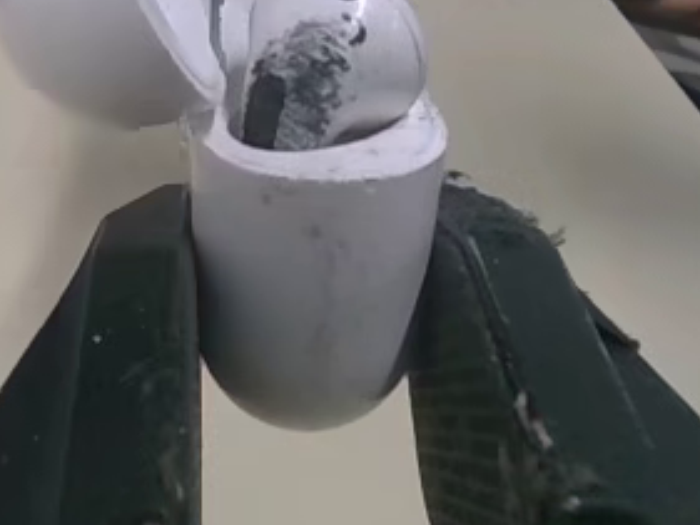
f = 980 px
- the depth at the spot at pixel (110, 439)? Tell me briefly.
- 2.5 inches from the camera.
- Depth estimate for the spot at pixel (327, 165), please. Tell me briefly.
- Approximately 2.8 inches.
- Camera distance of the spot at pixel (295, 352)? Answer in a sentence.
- I'd estimate 3.2 inches.
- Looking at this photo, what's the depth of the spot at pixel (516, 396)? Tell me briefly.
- 2.6 inches.
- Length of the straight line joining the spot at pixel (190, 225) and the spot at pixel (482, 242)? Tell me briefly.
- roughly 0.9 inches
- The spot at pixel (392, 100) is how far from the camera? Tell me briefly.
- 3.0 inches or so.
